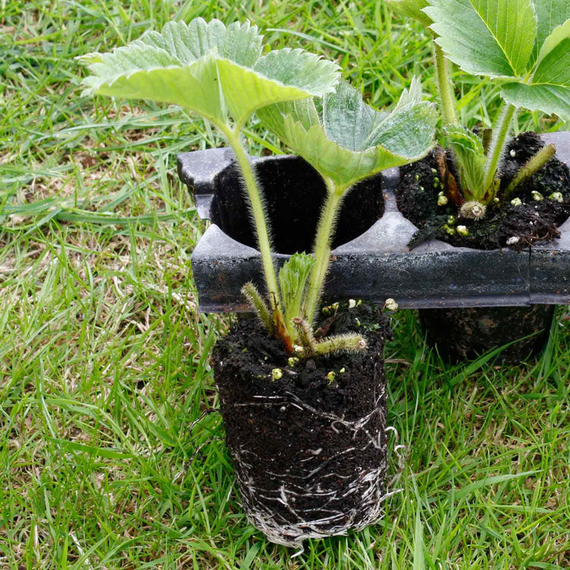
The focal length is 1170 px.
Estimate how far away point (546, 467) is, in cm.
45.6
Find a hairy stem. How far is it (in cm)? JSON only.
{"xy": [258, 223], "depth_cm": 41.5}
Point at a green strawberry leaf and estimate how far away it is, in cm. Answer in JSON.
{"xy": [209, 71], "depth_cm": 35.8}
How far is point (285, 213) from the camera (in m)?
0.509
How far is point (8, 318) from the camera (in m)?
0.539
